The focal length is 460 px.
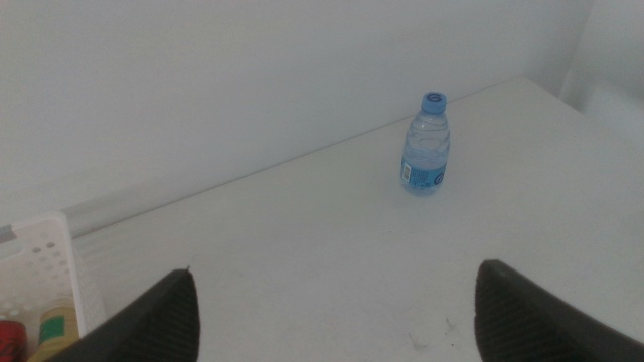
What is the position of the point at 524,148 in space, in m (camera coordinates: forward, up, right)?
(0.765, 0.056, 0.338)

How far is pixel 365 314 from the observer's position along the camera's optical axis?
56.3 cm

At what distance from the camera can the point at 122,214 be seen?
0.680 meters

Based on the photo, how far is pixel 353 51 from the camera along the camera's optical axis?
68.6cm

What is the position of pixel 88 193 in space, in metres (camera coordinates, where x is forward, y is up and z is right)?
(0.629, -0.017, -0.321)

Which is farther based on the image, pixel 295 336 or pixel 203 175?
pixel 203 175

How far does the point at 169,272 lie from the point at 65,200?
0.555 feet

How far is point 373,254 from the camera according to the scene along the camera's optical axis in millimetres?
626

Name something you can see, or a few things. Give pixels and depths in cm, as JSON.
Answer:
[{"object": "dustbin", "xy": [45, 255], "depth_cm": 52.8}]

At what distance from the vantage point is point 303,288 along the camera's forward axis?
59.3 centimetres

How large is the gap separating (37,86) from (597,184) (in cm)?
76.3

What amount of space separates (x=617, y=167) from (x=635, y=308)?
25.9cm

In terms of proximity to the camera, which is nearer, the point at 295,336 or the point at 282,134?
the point at 295,336

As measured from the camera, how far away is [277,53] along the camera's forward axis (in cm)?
62.6

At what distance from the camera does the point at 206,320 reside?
22.39 inches

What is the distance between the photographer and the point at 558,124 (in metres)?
0.803

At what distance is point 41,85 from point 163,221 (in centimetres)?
25.4
